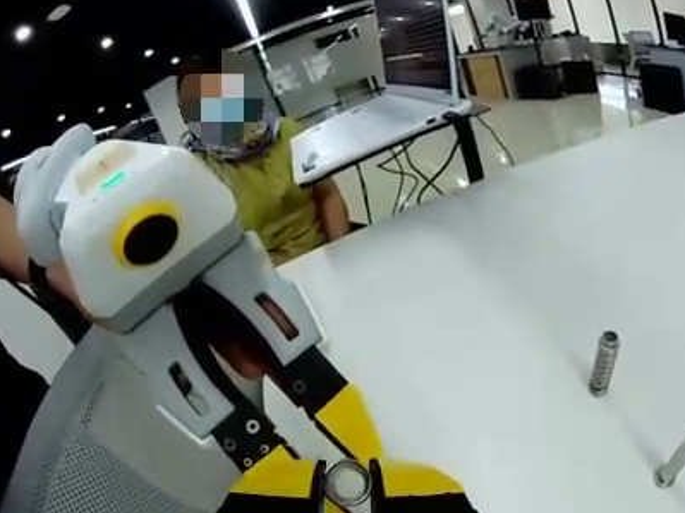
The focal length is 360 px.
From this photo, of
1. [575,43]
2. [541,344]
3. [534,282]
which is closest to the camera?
[541,344]

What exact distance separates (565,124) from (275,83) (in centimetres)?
437.3

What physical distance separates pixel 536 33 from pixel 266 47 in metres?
4.09

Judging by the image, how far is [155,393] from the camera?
13.1 cm

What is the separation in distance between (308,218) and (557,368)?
885mm

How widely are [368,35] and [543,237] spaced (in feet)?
19.46

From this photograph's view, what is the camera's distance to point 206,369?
14.1 centimetres

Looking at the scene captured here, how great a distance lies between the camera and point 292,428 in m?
0.29

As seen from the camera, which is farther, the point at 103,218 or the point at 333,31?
the point at 333,31

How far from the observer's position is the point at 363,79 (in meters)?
5.34

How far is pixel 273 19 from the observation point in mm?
4944

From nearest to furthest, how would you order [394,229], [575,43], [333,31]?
[394,229] < [575,43] < [333,31]

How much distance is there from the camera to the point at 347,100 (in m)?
5.46

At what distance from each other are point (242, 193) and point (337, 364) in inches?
27.02

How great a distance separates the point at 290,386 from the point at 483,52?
17.705ft

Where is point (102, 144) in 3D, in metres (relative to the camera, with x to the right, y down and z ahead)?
(-0.096, -0.048, 0.119)

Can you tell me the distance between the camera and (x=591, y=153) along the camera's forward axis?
54.7 cm

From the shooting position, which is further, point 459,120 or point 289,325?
point 459,120

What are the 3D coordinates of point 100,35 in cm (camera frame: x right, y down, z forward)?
(-303.7, -297.9, 324.7)

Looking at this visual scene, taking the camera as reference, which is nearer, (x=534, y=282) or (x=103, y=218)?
(x=103, y=218)

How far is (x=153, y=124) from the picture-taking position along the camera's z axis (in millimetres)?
4947

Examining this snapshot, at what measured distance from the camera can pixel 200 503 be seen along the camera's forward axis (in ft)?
0.78

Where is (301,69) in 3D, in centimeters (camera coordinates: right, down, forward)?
(-65.8, -308.6, 538.1)
